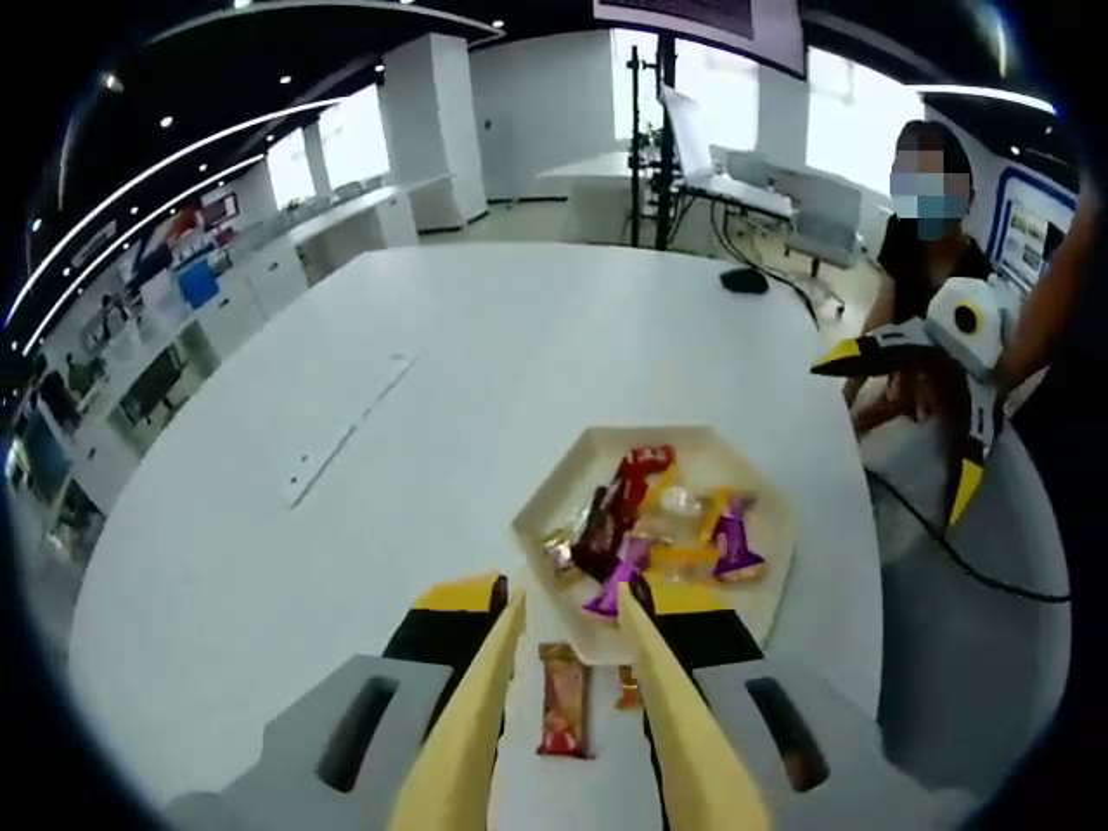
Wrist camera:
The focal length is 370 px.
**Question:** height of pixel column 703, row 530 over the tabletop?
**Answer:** 0.8 in

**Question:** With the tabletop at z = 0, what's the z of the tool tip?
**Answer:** 5.6 in

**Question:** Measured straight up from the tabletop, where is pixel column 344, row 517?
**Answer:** 0.0 in

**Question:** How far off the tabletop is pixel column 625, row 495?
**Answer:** 1.2 in

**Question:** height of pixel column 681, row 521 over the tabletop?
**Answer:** 1.0 in

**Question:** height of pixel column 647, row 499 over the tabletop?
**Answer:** 0.8 in

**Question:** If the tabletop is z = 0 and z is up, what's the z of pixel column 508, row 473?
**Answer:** 0.0 in

